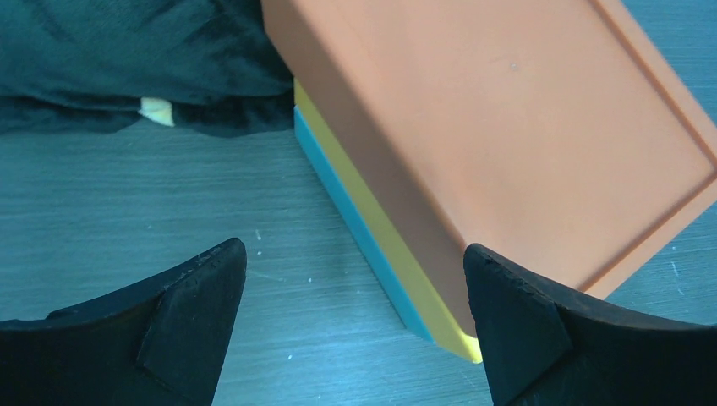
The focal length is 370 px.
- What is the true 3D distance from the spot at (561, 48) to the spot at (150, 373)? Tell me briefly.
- I get 22.4 cm.
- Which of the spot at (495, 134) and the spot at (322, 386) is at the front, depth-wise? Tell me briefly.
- The spot at (495, 134) is closer to the camera.
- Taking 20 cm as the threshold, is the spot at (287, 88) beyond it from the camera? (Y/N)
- Y.
